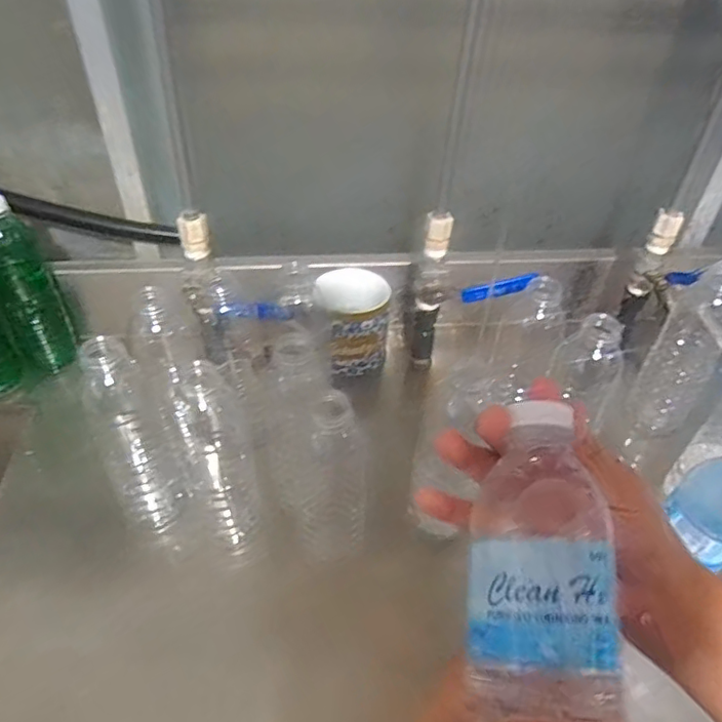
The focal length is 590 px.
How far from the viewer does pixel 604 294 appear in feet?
2.531

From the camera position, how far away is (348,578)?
0.519 m

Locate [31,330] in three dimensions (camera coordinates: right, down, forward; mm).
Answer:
(-375, -34, 673)

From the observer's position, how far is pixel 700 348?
0.616 metres

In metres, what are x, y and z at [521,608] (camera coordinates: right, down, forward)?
(0.062, 0.096, 0.229)

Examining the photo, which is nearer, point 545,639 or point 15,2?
point 545,639

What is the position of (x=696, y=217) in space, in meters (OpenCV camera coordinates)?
(0.427, -0.182, 0.753)

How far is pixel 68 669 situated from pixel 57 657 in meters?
0.014

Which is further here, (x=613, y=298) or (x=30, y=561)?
(x=613, y=298)

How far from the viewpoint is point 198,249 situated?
590 millimetres

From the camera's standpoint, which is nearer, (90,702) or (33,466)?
(90,702)

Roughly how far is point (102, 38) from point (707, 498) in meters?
0.698

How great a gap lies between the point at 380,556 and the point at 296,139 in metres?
0.551

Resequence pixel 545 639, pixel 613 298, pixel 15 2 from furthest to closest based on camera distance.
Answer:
pixel 613 298 > pixel 15 2 > pixel 545 639

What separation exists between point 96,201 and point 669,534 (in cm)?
74.0

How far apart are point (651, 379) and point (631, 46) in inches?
19.66

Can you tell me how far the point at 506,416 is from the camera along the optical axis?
275 millimetres

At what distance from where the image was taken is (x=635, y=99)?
855 mm

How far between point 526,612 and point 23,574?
0.522m

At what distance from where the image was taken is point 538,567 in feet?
0.764

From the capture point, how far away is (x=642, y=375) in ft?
2.147

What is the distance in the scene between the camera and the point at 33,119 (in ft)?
2.298

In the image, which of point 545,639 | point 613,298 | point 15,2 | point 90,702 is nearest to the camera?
point 545,639
